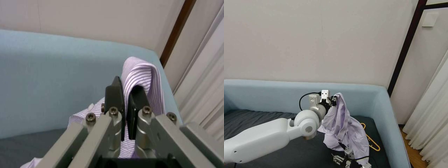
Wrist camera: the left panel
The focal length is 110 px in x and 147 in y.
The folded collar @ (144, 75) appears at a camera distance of 126 millimetres.
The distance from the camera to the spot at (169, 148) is 69 millimetres.
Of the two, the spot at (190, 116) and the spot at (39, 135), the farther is the spot at (190, 116).
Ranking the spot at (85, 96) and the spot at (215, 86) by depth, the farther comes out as the spot at (215, 86).
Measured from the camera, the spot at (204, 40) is 846 millimetres away.
